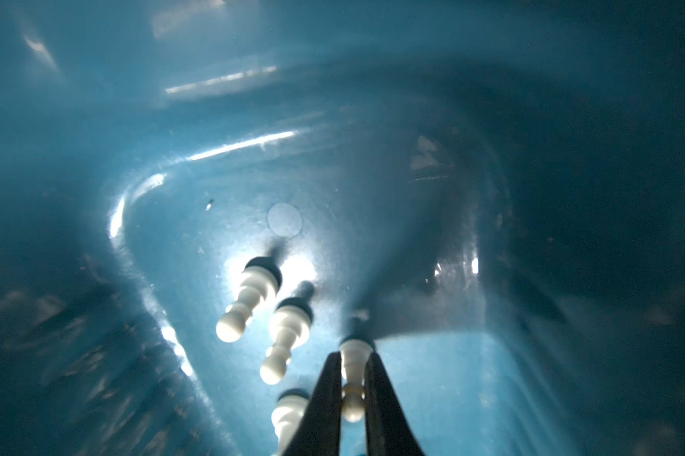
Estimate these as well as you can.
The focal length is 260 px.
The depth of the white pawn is ten centimetres.
